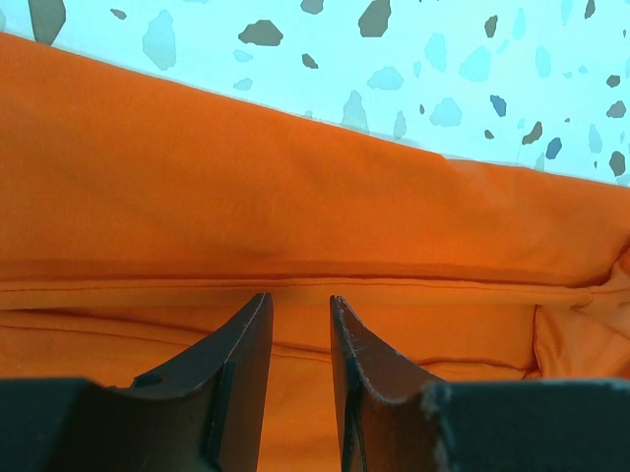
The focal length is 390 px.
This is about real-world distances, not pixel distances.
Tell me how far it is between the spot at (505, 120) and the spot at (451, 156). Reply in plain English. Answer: About 4.5 centimeters apart.
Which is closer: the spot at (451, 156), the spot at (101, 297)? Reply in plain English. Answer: Closer: the spot at (101, 297)
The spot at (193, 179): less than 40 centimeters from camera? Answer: Yes
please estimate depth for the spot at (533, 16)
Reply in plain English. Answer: It's 22.0 centimeters away.
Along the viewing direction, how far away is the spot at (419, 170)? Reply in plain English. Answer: I'd estimate 19.4 centimeters.
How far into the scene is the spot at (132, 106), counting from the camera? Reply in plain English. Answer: The depth is 14.7 centimeters.
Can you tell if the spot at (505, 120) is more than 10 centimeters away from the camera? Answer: Yes
